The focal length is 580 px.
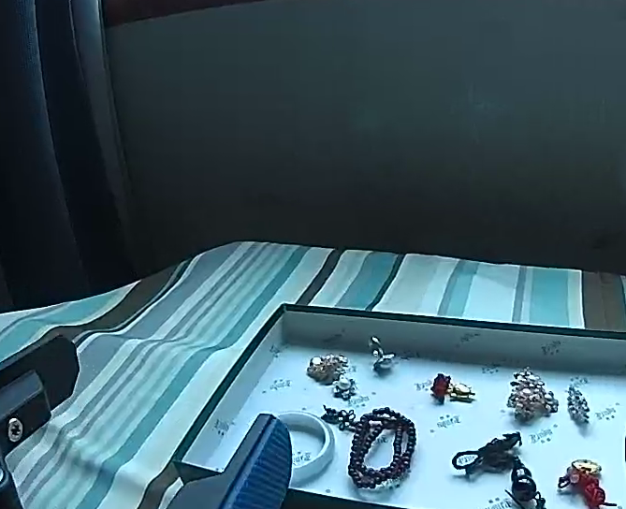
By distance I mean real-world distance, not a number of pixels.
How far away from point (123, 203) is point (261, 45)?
404mm

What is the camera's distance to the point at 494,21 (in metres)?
0.746

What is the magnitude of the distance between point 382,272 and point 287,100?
0.391 meters

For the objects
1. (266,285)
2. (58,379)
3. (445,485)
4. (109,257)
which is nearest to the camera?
(58,379)

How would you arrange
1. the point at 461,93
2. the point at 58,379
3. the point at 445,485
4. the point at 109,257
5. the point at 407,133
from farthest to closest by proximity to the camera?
the point at 109,257
the point at 407,133
the point at 461,93
the point at 445,485
the point at 58,379

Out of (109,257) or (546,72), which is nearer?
(546,72)

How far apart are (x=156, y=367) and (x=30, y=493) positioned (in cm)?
18.0

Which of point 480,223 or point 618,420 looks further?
point 480,223

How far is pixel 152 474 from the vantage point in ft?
1.348

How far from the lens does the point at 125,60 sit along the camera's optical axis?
1.006 m

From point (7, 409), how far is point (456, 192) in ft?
2.736

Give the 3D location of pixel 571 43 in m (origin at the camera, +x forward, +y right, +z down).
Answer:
(0.715, 0.352, -0.308)

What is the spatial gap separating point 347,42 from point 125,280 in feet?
2.026

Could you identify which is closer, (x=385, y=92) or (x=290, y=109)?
(x=385, y=92)

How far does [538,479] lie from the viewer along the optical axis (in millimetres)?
352

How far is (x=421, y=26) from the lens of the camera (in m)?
0.789

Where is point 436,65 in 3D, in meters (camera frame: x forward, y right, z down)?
(0.809, 0.174, -0.283)

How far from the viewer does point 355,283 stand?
0.668m

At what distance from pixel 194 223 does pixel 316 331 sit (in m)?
0.631

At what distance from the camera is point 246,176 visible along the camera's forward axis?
101.6 cm

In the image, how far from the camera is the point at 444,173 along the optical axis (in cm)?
87.8

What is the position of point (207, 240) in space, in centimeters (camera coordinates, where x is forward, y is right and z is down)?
(111.5, -20.9, -2.7)

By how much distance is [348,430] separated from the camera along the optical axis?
42.9 centimetres
